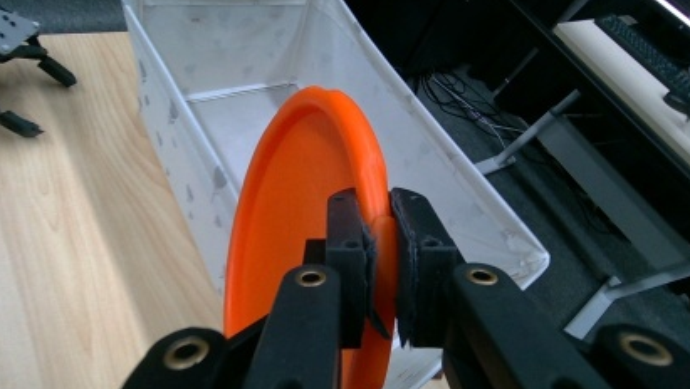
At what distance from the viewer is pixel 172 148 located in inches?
15.16

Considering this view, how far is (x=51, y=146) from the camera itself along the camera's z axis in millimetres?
447

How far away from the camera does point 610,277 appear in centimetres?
178.3

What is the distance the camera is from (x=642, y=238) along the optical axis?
149.9 cm

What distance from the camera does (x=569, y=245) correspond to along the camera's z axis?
1814 mm

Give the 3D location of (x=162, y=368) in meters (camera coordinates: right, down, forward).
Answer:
(-0.027, 0.026, 0.054)

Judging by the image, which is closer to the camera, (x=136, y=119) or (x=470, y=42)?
(x=136, y=119)

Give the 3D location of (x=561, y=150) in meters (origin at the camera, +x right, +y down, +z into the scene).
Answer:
(0.981, -0.201, 1.642)

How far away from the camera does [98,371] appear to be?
355 mm

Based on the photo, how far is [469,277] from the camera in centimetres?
7.2

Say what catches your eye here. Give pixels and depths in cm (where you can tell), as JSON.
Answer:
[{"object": "bin", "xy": [175, 143], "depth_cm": 36.8}, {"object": "plate", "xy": [304, 235]}]

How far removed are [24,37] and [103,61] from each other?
0.111 m

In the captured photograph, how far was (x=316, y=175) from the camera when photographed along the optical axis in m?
0.189

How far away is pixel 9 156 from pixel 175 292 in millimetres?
254

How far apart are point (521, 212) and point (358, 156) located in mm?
1915

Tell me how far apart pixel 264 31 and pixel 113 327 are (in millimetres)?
435

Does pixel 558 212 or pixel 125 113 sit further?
pixel 558 212
